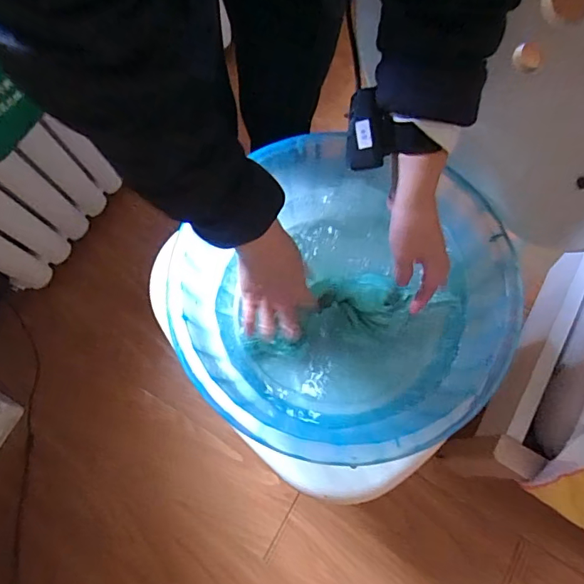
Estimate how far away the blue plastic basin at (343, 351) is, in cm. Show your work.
Endpoints: (164, 298), (523, 298)
True size ≈ 39.8 cm
Size in the image = 523 − 164 = 359 px
Focal length ≈ 470 px
Depth = focal length × true size ÷ size in the image = 470 × 39.8 ÷ 359 = 52.1 cm
